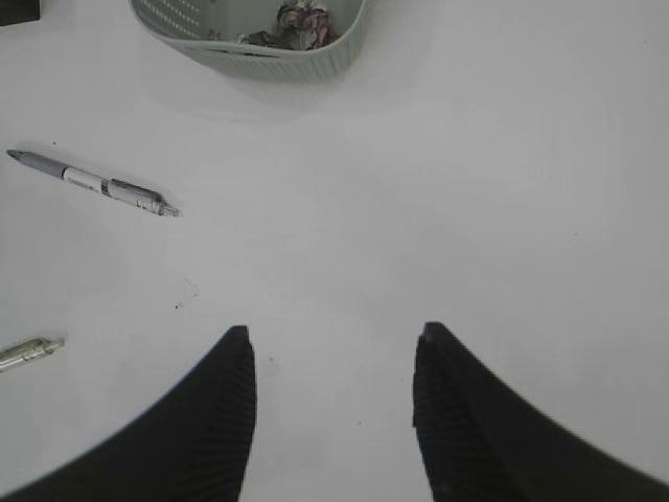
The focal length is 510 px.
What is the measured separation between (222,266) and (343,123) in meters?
0.145

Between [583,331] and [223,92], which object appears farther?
[223,92]

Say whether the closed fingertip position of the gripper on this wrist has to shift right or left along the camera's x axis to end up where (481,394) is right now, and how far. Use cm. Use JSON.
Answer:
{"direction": "right", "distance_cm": 2.5}

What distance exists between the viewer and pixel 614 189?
370mm

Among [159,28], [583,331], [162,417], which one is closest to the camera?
[162,417]

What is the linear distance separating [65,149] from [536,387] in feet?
1.343

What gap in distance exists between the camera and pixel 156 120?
414mm

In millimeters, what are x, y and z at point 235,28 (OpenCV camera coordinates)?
(-80, -160, 408)

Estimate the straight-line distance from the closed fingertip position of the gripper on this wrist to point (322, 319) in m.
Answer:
0.272

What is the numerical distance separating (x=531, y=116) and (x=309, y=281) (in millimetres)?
205

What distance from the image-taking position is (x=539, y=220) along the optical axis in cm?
37.6

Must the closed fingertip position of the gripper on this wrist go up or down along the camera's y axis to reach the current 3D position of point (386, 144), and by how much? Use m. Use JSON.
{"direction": "up", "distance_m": 0.091}

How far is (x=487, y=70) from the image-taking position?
385 millimetres

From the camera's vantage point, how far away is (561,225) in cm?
37.4

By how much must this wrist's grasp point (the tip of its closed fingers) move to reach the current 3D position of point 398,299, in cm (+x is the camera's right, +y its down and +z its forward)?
(4.8, 2.6, 26.3)

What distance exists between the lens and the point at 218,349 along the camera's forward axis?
104 mm

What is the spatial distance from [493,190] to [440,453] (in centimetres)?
30.7

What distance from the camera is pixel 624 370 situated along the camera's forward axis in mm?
364

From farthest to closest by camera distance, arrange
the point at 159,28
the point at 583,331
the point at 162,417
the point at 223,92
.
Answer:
the point at 223,92 → the point at 583,331 → the point at 159,28 → the point at 162,417

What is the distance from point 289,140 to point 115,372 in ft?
0.749

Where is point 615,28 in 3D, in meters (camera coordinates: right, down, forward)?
(0.202, -0.147, 0.375)

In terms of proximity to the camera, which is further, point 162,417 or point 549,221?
point 549,221

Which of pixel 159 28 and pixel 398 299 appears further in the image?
pixel 398 299

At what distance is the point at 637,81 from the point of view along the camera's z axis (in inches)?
14.63

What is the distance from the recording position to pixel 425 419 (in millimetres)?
108

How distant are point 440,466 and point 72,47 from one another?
0.450 meters

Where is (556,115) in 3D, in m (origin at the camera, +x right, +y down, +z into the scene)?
(0.161, -0.085, 0.377)
